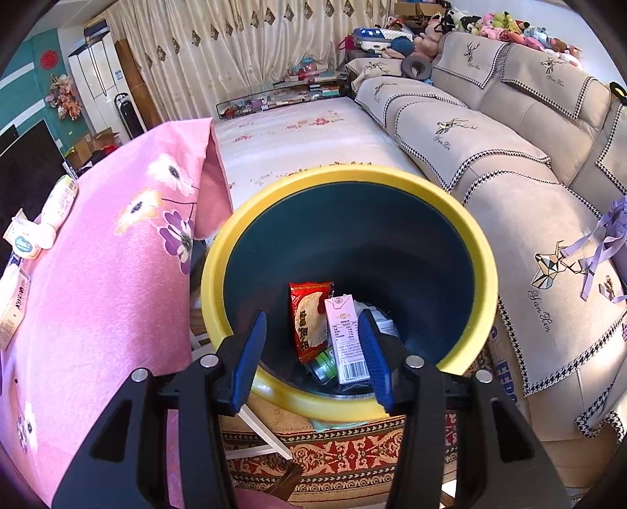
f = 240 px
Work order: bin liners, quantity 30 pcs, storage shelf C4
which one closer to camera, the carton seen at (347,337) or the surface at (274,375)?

The surface at (274,375).

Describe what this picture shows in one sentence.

A two-fingered gripper reaches over a round bin holding some packaging, in a living room with a couch, a pink-covered table and a patterned rug.

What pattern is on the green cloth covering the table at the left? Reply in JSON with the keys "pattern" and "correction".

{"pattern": "flowers", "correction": "The cloth is pink, not green."}

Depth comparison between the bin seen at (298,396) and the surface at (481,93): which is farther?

The surface at (481,93).

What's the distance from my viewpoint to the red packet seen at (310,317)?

0.333 m.

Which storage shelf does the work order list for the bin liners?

The work order lists shelf C4.

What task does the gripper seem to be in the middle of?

Handling trash in a bin

